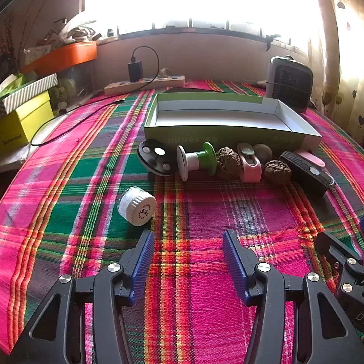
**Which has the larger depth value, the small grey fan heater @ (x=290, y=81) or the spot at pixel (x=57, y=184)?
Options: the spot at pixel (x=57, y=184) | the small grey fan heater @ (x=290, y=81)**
the small grey fan heater @ (x=290, y=81)

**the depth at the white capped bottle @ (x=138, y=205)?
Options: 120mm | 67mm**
120mm

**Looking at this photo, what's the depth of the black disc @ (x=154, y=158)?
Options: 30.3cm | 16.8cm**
16.8cm

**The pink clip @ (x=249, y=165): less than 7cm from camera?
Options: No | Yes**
No

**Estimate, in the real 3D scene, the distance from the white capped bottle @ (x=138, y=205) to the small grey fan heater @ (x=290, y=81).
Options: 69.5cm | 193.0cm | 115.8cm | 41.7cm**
41.7cm

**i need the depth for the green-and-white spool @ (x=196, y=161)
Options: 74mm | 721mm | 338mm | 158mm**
158mm

